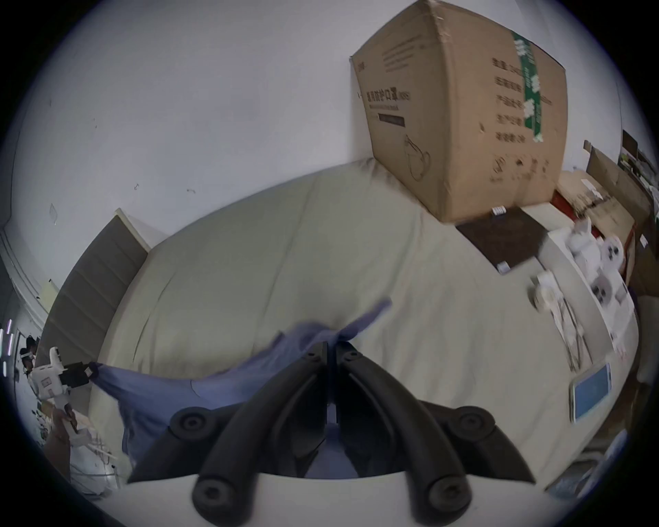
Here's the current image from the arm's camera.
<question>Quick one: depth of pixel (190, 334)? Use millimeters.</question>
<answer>About 366 mm.</answer>
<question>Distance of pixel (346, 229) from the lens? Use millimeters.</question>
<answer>About 475 mm.</answer>
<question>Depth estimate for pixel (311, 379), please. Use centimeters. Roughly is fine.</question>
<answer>About 7 cm.</answer>
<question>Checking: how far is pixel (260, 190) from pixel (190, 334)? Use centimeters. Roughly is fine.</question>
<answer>About 75 cm.</answer>
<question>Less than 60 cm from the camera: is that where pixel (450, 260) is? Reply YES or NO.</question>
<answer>YES.</answer>
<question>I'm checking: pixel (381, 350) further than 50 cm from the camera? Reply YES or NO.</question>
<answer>NO.</answer>
